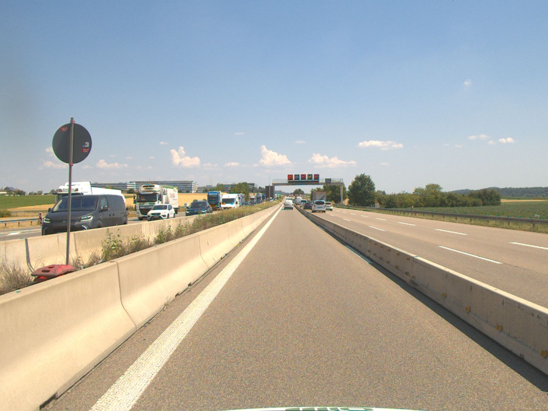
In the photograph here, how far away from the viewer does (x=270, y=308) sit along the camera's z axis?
8049 mm

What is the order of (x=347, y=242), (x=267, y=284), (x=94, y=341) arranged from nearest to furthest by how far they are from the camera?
1. (x=94, y=341)
2. (x=267, y=284)
3. (x=347, y=242)

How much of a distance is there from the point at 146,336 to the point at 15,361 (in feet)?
8.28

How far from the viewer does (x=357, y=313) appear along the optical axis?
302 inches

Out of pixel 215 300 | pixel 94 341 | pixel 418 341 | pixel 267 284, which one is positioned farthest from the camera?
pixel 267 284

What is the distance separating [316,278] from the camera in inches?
447

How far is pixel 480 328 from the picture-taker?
6.81 meters

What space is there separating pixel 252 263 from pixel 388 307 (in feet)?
20.7

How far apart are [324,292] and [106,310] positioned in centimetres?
436

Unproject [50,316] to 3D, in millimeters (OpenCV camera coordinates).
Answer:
(-1812, 858, 4577)

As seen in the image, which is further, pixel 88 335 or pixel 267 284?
pixel 267 284

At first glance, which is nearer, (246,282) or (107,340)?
(107,340)

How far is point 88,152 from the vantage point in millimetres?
10850

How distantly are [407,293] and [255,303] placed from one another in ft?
8.95

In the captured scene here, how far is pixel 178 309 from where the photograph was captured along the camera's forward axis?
320 inches

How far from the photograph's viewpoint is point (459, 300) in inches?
303

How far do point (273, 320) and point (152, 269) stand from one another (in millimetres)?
2005

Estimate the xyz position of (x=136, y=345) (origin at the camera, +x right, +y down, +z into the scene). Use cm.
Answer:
(-146, 142, 597)

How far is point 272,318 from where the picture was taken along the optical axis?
733 centimetres

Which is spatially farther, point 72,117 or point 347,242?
point 347,242

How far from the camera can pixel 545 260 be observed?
15.2 m

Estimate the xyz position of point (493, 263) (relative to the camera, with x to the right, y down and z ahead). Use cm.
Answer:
(572, 145, 1416)

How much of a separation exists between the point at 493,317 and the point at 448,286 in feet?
5.80
